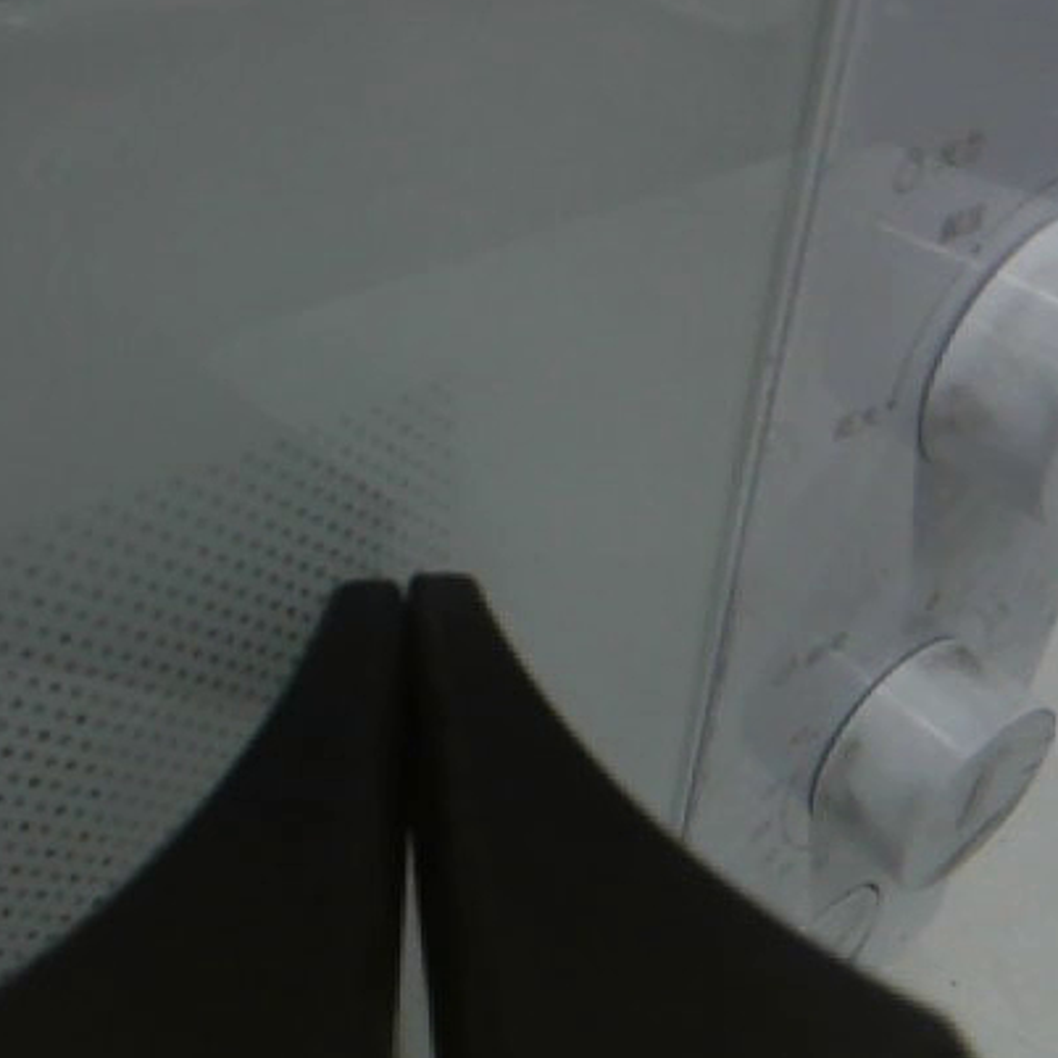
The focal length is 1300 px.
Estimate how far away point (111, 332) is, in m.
0.102
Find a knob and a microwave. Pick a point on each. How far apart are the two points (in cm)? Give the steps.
Knob: at (930, 764), depth ≈ 21.7 cm
Microwave: at (106, 246), depth ≈ 9.8 cm
Offset across the image ≈ 13.1 cm
Depth offset = 21.7 − 9.8 = 11.9 cm
Straight-line distance = √(offset across the image² + depth offset²) = √(13.1² + 11.9²) = 17.7 cm
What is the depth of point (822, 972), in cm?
6.2
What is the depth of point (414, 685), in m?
0.101
